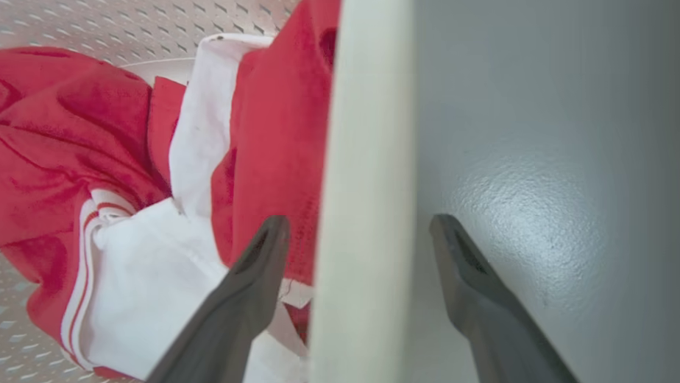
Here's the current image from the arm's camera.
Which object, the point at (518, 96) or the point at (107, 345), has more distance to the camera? point at (518, 96)
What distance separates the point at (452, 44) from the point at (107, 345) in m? 0.248
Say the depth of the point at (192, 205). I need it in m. 0.164
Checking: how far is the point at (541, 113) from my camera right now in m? 0.203
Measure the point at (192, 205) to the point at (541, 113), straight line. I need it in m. 0.193
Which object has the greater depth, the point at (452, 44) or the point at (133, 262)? point at (452, 44)
